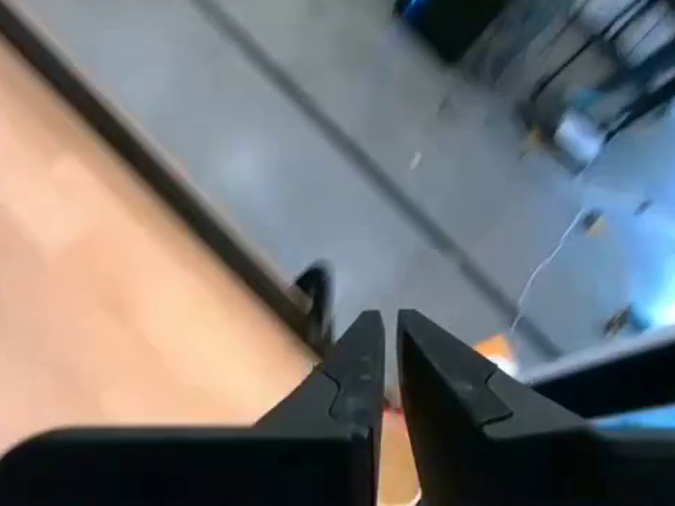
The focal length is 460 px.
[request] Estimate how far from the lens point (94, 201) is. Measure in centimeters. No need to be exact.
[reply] about 40 centimeters
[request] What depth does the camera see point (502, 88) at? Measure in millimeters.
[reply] about 2866 millimeters
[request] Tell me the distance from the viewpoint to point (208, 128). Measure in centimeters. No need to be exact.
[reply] about 160 centimeters
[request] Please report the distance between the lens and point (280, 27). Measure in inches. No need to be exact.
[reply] about 81 inches
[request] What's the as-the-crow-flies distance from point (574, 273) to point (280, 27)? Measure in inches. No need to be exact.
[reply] about 73 inches
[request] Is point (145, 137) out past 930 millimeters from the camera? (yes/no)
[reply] no
